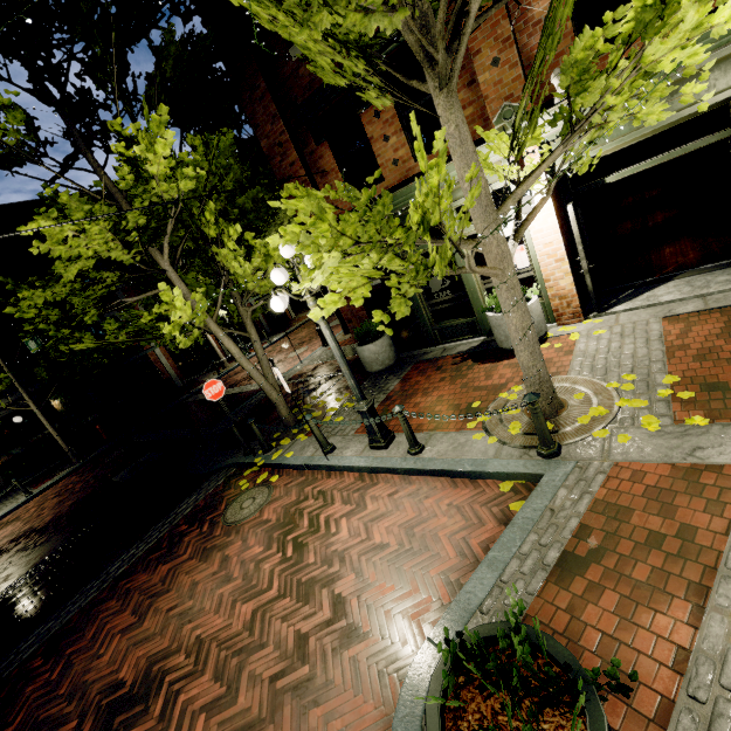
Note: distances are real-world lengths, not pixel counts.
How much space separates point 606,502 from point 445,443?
2.38 meters

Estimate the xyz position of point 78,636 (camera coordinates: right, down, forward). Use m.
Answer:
(-4.31, 4.08, 5.67)

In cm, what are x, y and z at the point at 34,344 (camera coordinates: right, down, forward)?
(-1008, -65, 1149)

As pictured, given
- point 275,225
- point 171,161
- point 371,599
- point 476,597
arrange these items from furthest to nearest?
point 275,225 > point 171,161 > point 371,599 > point 476,597

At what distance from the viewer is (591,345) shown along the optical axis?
6.57 m

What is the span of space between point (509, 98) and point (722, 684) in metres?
7.62

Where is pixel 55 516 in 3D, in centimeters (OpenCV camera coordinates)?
(-934, 455, 1136)

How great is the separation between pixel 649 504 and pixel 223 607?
201 inches

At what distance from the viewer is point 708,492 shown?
3.39 metres

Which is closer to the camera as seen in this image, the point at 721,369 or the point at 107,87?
the point at 721,369

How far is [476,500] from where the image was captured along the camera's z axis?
4689mm

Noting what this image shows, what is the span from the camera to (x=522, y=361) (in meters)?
5.11

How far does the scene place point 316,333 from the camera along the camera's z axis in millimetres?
20432

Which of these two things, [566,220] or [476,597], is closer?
[476,597]

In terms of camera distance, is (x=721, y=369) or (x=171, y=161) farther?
(x=171, y=161)

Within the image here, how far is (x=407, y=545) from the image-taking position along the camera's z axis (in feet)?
14.8

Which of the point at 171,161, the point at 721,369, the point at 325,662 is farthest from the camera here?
the point at 171,161

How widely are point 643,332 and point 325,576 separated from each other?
624 cm

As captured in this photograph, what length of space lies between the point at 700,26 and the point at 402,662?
526 cm

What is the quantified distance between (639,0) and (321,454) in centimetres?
686

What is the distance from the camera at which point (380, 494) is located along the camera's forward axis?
18.4ft

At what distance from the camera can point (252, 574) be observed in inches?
206

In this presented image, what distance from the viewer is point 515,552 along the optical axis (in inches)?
144
